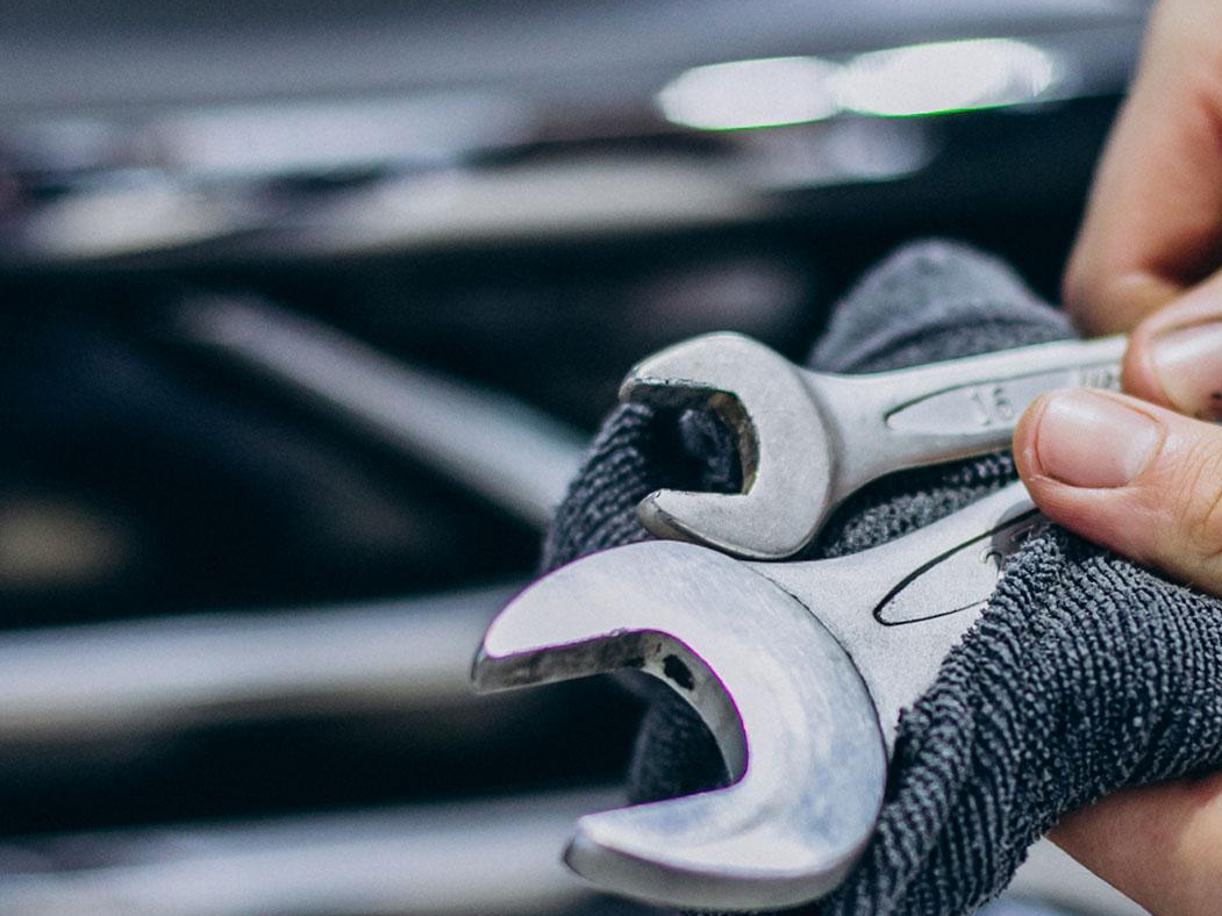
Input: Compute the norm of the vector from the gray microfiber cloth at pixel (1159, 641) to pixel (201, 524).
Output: They're about 8.5 in apart.
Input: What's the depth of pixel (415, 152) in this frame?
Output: Around 18.4 in.
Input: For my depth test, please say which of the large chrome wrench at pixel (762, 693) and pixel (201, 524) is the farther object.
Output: Pixel (201, 524) is farther.
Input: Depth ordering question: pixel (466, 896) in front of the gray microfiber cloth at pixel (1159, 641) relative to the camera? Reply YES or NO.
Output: NO.
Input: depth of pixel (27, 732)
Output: 18.4 in, roughly.
